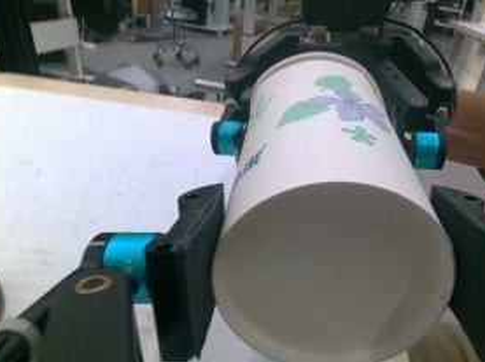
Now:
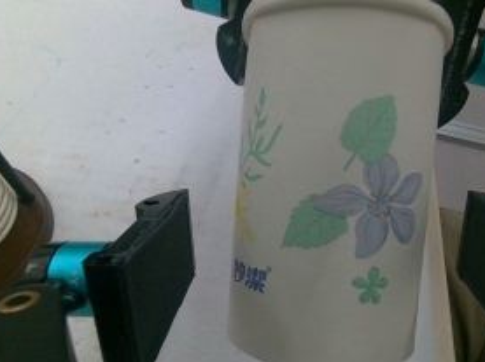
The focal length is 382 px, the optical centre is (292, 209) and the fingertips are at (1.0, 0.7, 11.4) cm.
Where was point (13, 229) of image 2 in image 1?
out of view
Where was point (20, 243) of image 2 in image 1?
out of view
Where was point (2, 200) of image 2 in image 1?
out of view
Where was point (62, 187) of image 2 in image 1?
[19, 279]
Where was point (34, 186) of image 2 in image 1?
out of view
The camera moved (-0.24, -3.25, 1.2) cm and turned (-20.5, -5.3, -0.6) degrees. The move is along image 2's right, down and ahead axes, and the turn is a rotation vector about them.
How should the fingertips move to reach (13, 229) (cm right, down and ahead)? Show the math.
In image 1: out of view, so can't triangulate
Depth by eye ≈ 20.9 cm
Right of the camera ≈ -15.5 cm
Down from the camera ≈ 1.1 cm
From the fingertips = (right, down, depth) - fingertips = (-15.5, 1.1, 20.9) - (1.0, 0.7, 11.4) = (-16.5, 0.4, 9.5) cm
Between the fingers? no
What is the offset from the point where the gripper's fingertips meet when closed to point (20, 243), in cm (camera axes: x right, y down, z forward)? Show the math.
In image 1: out of view, so can't triangulate
Depth by eye ≈ 20.6 cm
Right of the camera ≈ -14.9 cm
Down from the camera ≈ 1.9 cm
From the fingertips = (right, down, depth) - fingertips = (-14.9, 1.9, 20.6) - (1.0, 0.7, 11.4) = (-15.9, 1.2, 9.2) cm
Between the fingers? no
